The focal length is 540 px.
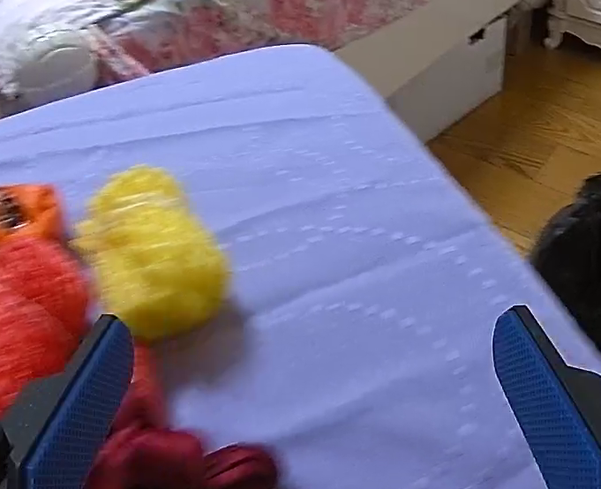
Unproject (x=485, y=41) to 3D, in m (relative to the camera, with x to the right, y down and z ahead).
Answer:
(0.498, -0.536, 1.316)

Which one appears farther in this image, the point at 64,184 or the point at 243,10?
the point at 243,10

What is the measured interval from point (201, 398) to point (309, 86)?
0.229 meters

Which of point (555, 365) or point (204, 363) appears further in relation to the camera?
point (204, 363)

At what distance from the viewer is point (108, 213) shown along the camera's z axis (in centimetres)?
20.6

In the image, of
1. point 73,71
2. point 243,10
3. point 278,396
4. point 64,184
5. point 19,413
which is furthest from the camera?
point 243,10

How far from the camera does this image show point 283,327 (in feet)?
0.694

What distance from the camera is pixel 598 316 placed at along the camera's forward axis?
365 mm

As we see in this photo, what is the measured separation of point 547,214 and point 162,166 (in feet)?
3.419

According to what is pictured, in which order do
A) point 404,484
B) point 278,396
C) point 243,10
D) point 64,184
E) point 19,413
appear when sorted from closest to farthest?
point 19,413
point 404,484
point 278,396
point 64,184
point 243,10

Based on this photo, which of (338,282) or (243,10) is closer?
(338,282)

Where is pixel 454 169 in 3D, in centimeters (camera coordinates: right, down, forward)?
(37.4, -17.8, 126.7)

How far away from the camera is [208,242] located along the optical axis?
8.08 inches

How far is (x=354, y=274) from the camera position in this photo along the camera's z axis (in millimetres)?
226

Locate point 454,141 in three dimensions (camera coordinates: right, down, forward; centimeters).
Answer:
(40.1, -26.2, 134.9)

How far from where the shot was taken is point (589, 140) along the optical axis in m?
1.290

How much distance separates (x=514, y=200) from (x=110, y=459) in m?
1.178

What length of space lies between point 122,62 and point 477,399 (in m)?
0.530

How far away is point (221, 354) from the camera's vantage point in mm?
206

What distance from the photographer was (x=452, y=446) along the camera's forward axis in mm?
167

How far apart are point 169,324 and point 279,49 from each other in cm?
27.0

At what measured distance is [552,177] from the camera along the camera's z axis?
1.205 metres

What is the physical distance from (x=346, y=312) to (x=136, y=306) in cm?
8.1
